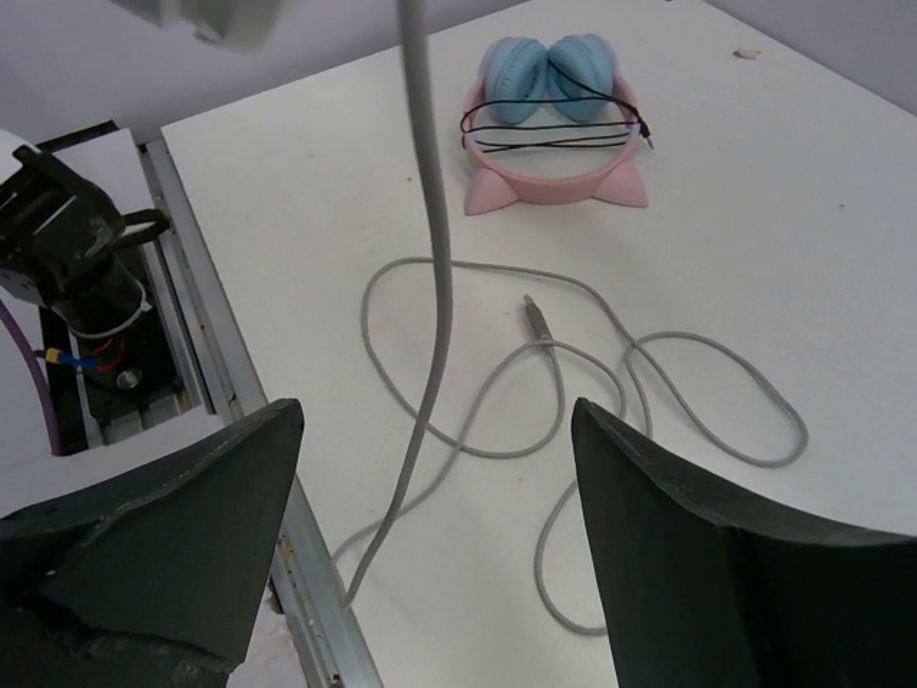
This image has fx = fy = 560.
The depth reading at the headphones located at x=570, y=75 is five hundred sixty-three millimetres.
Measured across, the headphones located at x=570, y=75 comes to one hundred seventy-seven millimetres.
